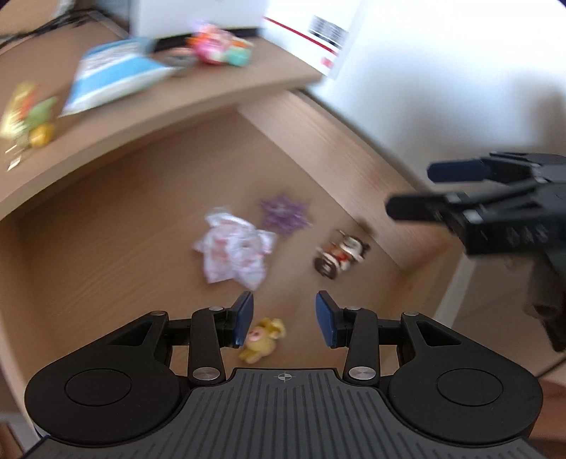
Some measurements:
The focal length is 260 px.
pixel (419,72) distance from viewpoint ... 0.23 m
distance pixel (292,268) to pixel (410,232) ... 0.15 m
pixel (158,275) camera range ... 0.23 m
pixel (216,121) depth value ... 0.36 m
